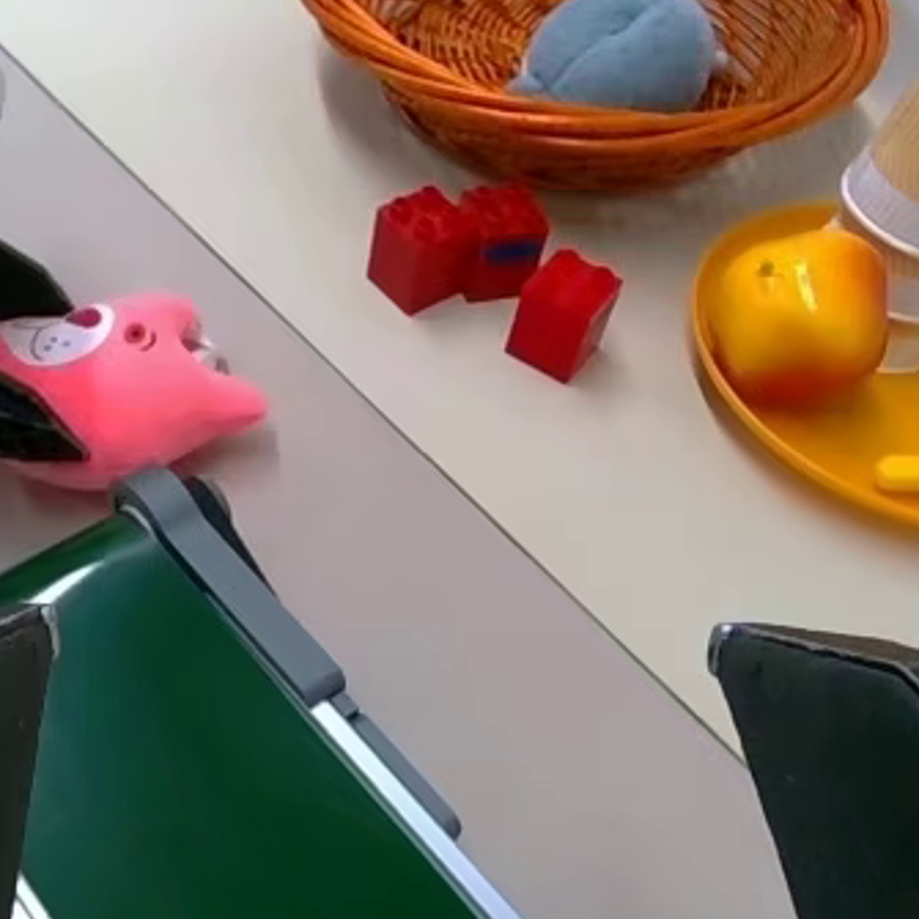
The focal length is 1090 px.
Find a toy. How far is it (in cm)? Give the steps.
Position in the image: (571, 294)
Edges: (535, 365), (586, 262)
Size in the image = √((586 − 535)² + (365 − 262)²) = 115 px
Real size ≈ 4.5 cm
Distance from the camera = focal length × real size ÷ size in the image = 1090 × 4.5 ÷ 115 = 42.7 cm
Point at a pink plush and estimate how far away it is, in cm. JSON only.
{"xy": [124, 371], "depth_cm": 36.7}
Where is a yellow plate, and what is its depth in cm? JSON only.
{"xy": [901, 412], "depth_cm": 45.0}
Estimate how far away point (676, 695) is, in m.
0.372
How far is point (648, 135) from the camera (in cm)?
44.9
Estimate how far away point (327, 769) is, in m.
0.272
